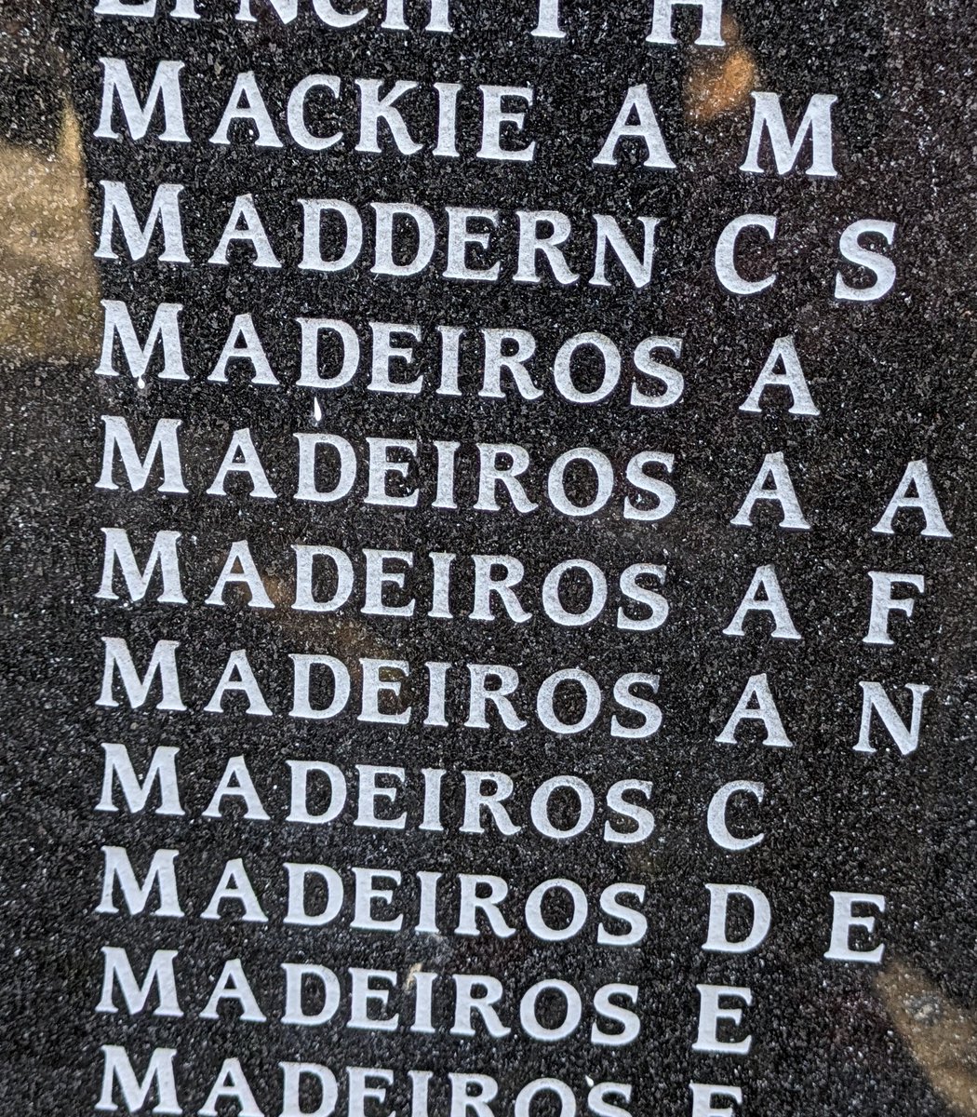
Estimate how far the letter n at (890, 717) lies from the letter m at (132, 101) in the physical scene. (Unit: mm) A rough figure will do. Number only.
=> 217
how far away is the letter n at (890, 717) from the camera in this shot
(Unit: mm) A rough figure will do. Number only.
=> 351
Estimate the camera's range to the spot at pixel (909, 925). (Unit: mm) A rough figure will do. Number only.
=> 357
